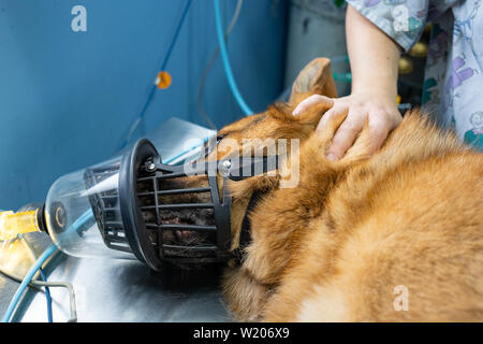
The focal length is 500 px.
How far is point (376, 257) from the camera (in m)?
0.56
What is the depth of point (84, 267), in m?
0.73
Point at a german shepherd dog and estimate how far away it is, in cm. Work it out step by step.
Pixel: (356, 221)
Edges: (187, 181), (481, 243)
Size in pixels = √((481 − 187)² + (243 − 181)²) = 300 px
Actual size ≈ 37.0 cm
Distance = focal length × actual size / size in pixels = 500 × 37.0 / 300 = 61.7 cm
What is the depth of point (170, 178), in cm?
67.9
